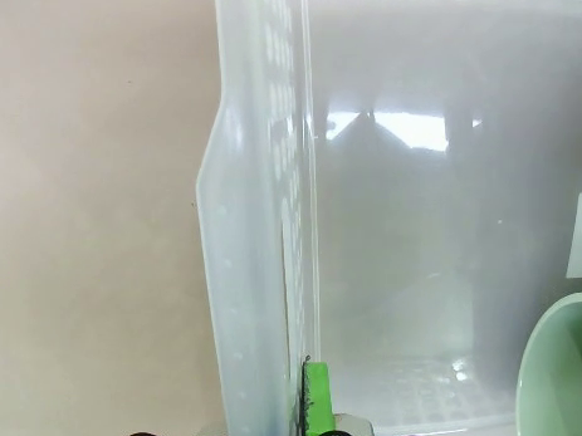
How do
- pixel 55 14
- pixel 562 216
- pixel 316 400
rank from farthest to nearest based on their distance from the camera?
1. pixel 562 216
2. pixel 55 14
3. pixel 316 400

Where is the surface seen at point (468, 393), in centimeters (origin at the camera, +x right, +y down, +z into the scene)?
(8.5, 8.2, 19.3)

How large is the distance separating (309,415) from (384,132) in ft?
0.382

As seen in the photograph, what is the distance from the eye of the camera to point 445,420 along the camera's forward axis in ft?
0.638

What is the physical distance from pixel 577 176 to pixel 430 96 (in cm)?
8.1

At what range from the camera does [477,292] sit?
190 mm

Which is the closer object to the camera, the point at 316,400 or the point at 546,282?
the point at 316,400

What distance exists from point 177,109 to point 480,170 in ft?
0.416

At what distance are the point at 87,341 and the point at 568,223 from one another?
23.4 centimetres

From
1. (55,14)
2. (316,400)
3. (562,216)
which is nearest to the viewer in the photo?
(316,400)

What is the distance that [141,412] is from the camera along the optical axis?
0.666ft

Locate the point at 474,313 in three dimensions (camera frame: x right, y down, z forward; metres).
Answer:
(0.083, 0.042, 0.190)

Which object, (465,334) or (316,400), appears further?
(465,334)

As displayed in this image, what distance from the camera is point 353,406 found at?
0.650 feet

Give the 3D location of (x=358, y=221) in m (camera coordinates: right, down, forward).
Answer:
(0.028, 0.001, 0.187)

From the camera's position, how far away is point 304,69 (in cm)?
17.2

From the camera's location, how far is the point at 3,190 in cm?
17.8

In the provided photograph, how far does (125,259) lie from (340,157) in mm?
99

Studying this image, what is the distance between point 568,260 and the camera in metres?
0.189

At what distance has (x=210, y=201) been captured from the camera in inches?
3.38

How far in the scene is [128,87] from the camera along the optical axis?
0.162 metres

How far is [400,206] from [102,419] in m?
0.182
